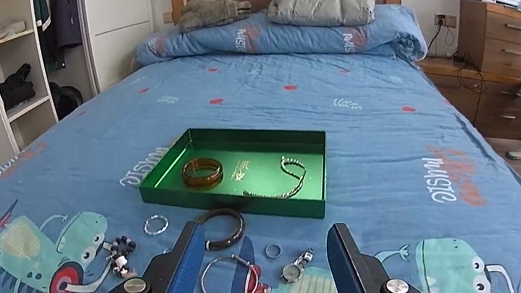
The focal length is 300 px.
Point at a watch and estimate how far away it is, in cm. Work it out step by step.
Position in the image: (296, 265)
Edge pixels: (283, 279), (312, 257)
Size in pixels = √((312 − 283)² + (279 − 257)²) = 36 px
Actual size ≈ 4.4 cm
Distance from the camera = focal length × actual size / size in pixels = 300 × 4.4 / 36 = 36.7 cm
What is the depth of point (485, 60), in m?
1.33
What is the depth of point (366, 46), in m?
1.35
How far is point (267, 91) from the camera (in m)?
0.95
